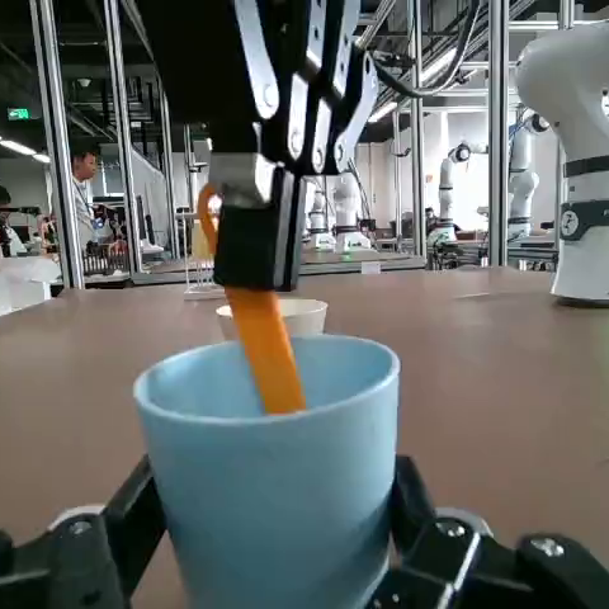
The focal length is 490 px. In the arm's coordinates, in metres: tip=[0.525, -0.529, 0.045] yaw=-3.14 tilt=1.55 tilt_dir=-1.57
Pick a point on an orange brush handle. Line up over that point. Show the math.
Orange brush handle: pixel (265, 344)
Going straight down, the gripper lands at: (281, 471)
Error right in the image ≈ -0.002 m
Error up in the image ≈ -0.004 m
Image right, in the arm's axes = (cos(yaw), sin(yaw)) = (cos(-3.14), sin(-3.14)) = (-1.000, -0.002)
Image up, in the arm's axes = (-sin(yaw), cos(yaw)) = (0.002, -1.000)
Move = error right × image right + error up × image up = -0.002 × (-1.000, -0.002) + (-0.004) × (0.002, -1.000) = (0.002, 0.004) m
Target = tip + move = (0.525, -0.529) + (0.002, 0.004) = (0.527, -0.525) m
Length of the move = √(0.002² + 0.004²) = 0.004 m
Lined up already (within 0.02 m)? 0.004 < 0.02, so yes
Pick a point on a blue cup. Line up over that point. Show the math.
Blue cup: pixel (275, 477)
Going straight down, the gripper lands at: (281, 471)
Error right in the image ≈ 0.004 m
Error up in the image ≈ -0.053 m
Image right, in the arm's axes = (cos(yaw), sin(yaw)) = (cos(-3.14), sin(-3.14)) = (-1.000, -0.002)
Image up, in the arm's axes = (-sin(yaw), cos(yaw)) = (0.002, -1.000)
Move = error right × image right + error up × image up = 0.004 × (-1.000, -0.002) + (-0.053) × (0.002, -1.000) = (-0.004, 0.053) m
Target = tip + move = (0.525, -0.529) + (-0.004, 0.053) = (0.521, -0.476) m
Length of the move = √((-0.004)² + 0.053²) = 0.053 m
Lined up already (within 0.02 m)? 0.053 ≥ 0.02, so no
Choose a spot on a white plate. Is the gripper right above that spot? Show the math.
White plate: pixel (298, 316)
Going straight down, the gripper lands at: (281, 471)
Error right in the image ≈ -0.006 m, after correcting for the viewing angle (in raw pixels, the point is right of the landing spot)
Error up in the image ≈ 0.333 m
Image right, in the arm's axes = (cos(yaw), sin(yaw)) = (cos(-3.14), sin(-3.14)) = (-1.000, -0.002)
Image up, in the arm's axes = (-sin(yaw), cos(yaw)) = (0.002, -1.000)
Move = error right × image right + error up × image up = -0.006 × (-1.000, -0.002) + 0.333 × (0.002, -1.000) = (0.007, -0.333) m
Target = tip + move = (0.525, -0.529) + (0.007, -0.333) = (0.532, -0.862) m
Length of the move = √(0.007² + (-0.333)²) = 0.333 m
Lined up (within 0.02 m)? 0.333 ≥ 0.02, so no
